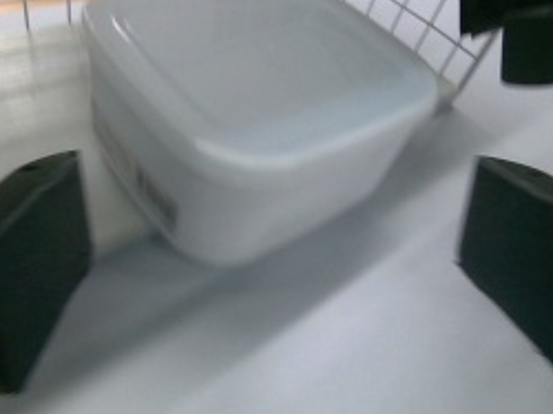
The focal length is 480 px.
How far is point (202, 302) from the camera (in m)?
0.196
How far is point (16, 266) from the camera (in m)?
0.074
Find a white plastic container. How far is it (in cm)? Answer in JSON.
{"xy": [264, 98], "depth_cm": 16.4}
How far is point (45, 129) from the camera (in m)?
0.221
